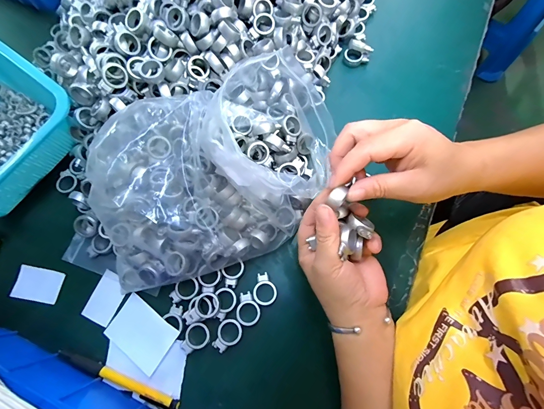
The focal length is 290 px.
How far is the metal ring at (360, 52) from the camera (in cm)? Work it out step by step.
Edge pixels: (363, 41), (351, 66)
Actual size ≈ 3.8 cm
Apparent size = √((363 - 351)² + (66 - 41)²) = 28 px
Depth = focal length · actual size / apparent size = 290 · 3.8 / 28 = 39.4 cm
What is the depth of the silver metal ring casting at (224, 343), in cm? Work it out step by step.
Edge pixels: (237, 321), (214, 347)
Actual size ≈ 3.7 cm
Apparent size = √((237 - 214)² + (347 - 321)²) = 35 px
Depth = focal length · actual size / apparent size = 290 · 3.7 / 35 = 30.7 cm
